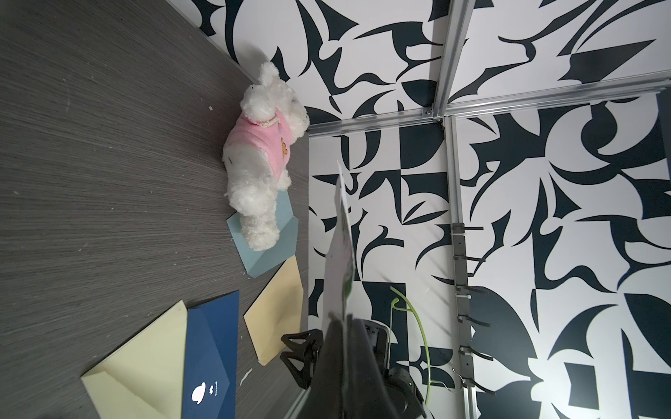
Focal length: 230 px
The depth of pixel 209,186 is 37.9 cm.
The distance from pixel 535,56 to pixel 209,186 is 70.2 cm.
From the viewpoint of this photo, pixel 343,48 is 47.2 cm away.
